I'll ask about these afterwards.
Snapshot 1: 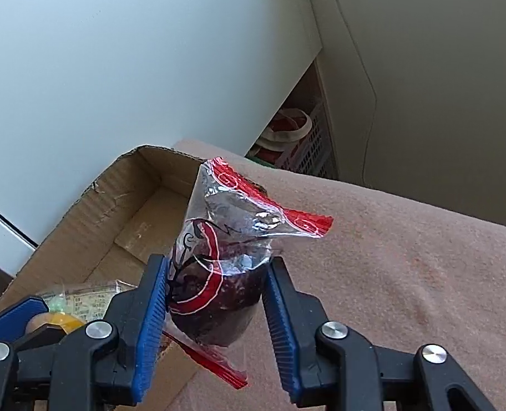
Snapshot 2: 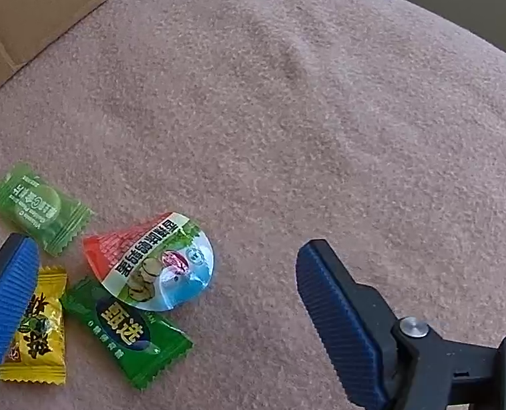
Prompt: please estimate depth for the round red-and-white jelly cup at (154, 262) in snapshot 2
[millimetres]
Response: 129

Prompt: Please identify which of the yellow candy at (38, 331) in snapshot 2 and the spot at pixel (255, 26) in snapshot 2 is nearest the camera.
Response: yellow candy at (38, 331) in snapshot 2

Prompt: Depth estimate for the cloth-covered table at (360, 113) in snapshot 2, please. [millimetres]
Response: 170

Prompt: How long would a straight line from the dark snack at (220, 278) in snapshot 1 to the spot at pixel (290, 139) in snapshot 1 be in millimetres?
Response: 620

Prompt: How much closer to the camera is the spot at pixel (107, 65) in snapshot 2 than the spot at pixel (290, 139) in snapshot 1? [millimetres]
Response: 510

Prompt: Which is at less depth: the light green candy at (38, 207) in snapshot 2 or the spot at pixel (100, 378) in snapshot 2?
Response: spot at pixel (100, 378) in snapshot 2

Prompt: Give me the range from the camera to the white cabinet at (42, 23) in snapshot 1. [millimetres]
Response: 229

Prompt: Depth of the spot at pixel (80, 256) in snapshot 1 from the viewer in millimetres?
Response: 297

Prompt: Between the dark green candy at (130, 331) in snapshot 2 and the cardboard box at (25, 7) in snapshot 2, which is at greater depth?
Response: cardboard box

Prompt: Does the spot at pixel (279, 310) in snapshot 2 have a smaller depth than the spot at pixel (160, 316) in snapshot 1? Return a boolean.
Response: false

